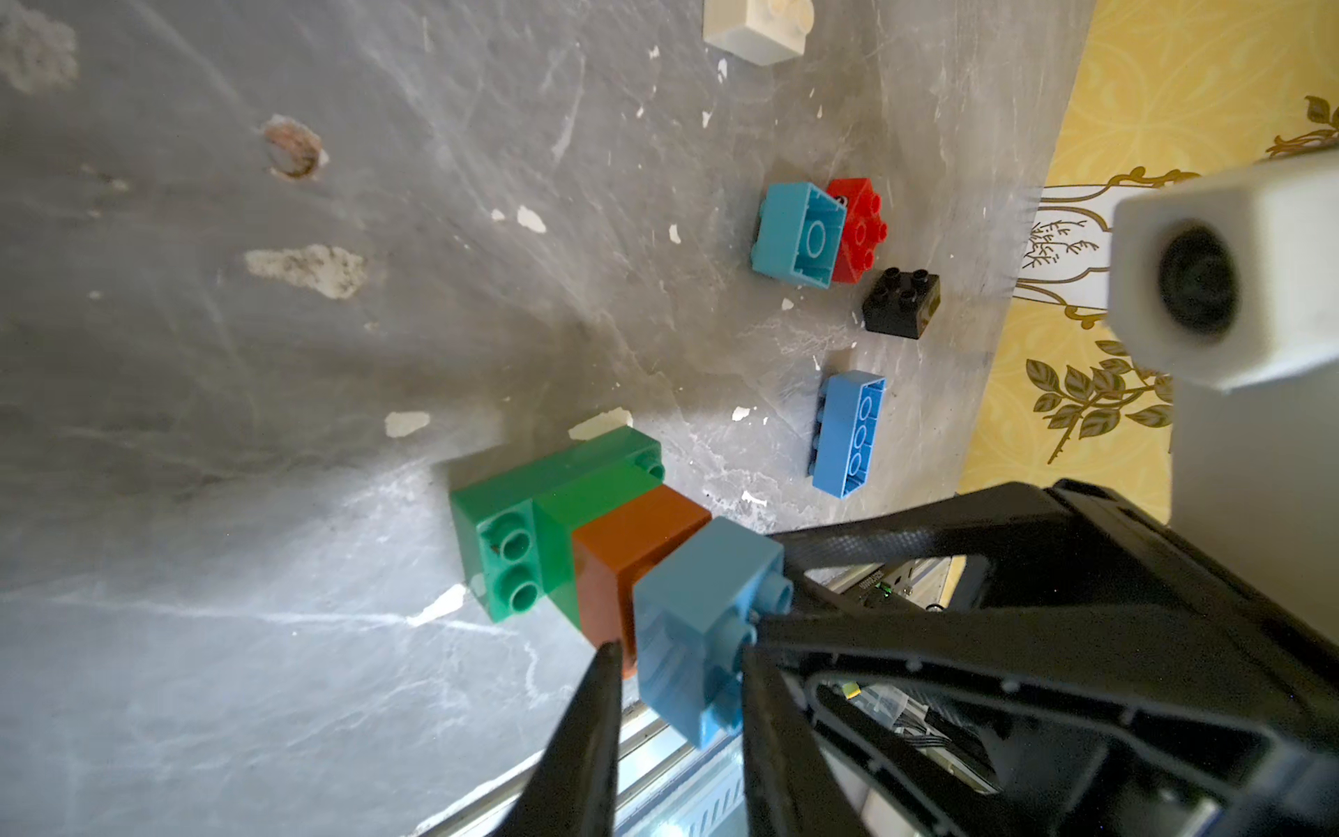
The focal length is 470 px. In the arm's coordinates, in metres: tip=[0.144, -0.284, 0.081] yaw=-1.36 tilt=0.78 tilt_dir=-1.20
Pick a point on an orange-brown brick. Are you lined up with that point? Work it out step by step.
Orange-brown brick: pixel (621, 545)
Where the gripper would land if lowered straight down: (669, 666)
Error right in the picture ≈ 0.007 m (as if seen from straight overhead; perspective puts the point's pixel left of the landing spot)
Error up in the picture ≈ 0.013 m
Picture right, in the arm's axes = (cos(yaw), sin(yaw)) = (cos(-1.36), sin(-1.36)) = (0.209, -0.978)
Picture up, in the arm's axes = (-sin(yaw), cos(yaw)) = (0.978, 0.209)
Move = error right × picture right + error up × picture up = 0.007 × (0.209, -0.978) + 0.013 × (0.978, 0.209) = (0.014, -0.004) m
Goal = tip + move = (0.144, -0.284) + (0.014, -0.004) = (0.158, -0.288) m
Distance to move = √(0.014² + (-0.004)²) = 0.015 m
Lined up (within 0.02 m)? 0.015 < 0.02, so yes
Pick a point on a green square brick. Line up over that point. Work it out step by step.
Green square brick: pixel (495, 503)
Where the gripper would land if lowered straight down: (669, 666)
Error right in the picture ≈ -0.008 m
Error up in the picture ≈ 0.014 m
Picture right, in the arm's axes = (cos(yaw), sin(yaw)) = (cos(-1.36), sin(-1.36)) = (0.209, -0.978)
Picture up, in the arm's axes = (-sin(yaw), cos(yaw)) = (0.978, 0.209)
Move = error right × picture right + error up × picture up = -0.008 × (0.209, -0.978) + 0.014 × (0.978, 0.209) = (0.012, 0.011) m
Goal = tip + move = (0.144, -0.284) + (0.012, 0.011) = (0.156, -0.273) m
Distance to move = √(0.012² + 0.011²) = 0.016 m
Lined up to begin with (within 0.02 m)? 0.016 < 0.02, so yes
